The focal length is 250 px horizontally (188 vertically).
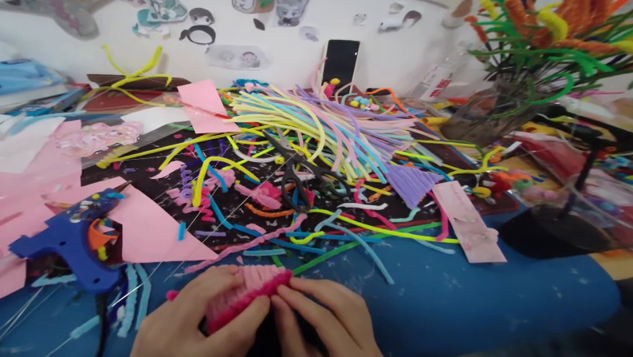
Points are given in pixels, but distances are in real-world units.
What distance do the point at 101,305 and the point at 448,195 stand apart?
428 mm

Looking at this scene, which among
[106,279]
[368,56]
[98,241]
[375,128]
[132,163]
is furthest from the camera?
[368,56]

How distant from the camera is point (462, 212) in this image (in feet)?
1.280

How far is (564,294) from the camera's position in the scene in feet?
1.291

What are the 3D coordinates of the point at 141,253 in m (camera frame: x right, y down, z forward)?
(-0.177, 0.101, 0.243)

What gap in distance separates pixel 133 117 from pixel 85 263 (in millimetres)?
303

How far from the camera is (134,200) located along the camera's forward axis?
0.891 ft

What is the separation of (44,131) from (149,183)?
0.682 ft

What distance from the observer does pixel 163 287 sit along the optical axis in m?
0.245

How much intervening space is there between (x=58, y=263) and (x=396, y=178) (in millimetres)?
425

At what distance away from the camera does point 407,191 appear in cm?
40.6

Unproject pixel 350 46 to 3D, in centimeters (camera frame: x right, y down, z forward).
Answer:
(7.9, -39.6, 54.6)

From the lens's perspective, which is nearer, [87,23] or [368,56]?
[87,23]

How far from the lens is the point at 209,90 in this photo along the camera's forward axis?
17.39 inches

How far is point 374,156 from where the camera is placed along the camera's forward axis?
40.5 cm

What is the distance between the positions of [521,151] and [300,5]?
62.0cm

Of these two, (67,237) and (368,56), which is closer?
(67,237)

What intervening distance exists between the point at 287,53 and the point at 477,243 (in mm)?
549

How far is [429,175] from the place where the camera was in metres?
0.422

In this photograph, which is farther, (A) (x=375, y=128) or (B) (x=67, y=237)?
(A) (x=375, y=128)

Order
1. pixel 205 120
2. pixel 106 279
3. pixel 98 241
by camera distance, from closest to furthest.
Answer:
1. pixel 106 279
2. pixel 98 241
3. pixel 205 120

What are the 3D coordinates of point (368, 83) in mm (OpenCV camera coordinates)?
(140, -345, 687)

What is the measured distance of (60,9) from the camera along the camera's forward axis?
0.957 feet
